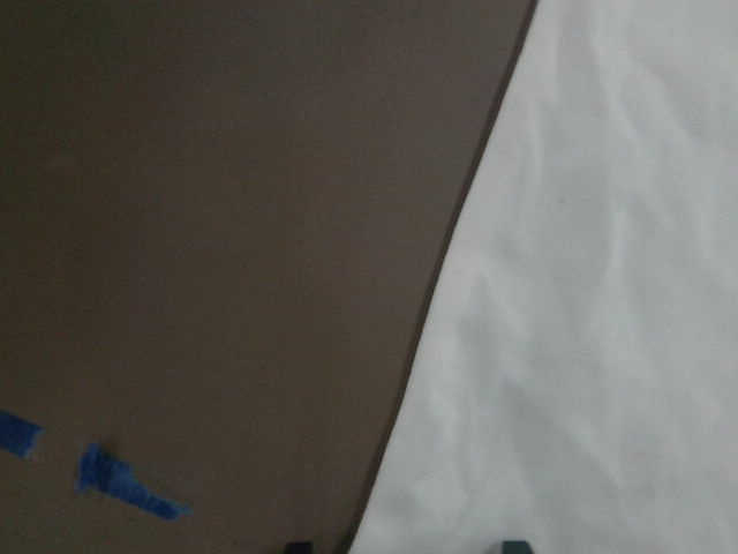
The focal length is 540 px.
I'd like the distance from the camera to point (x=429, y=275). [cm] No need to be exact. Estimated at 16 cm.
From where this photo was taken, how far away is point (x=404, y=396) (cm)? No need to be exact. It's roughly 15 cm from the lens.
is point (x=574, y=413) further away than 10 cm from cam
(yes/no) Yes
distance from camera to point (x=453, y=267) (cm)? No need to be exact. Depth: 15 cm.
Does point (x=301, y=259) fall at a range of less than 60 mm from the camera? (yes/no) No
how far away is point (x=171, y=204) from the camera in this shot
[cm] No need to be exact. Its depth is about 16 cm.
